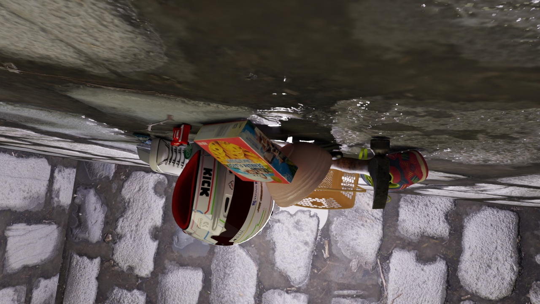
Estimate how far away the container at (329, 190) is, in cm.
103.0
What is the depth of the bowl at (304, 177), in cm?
78.7
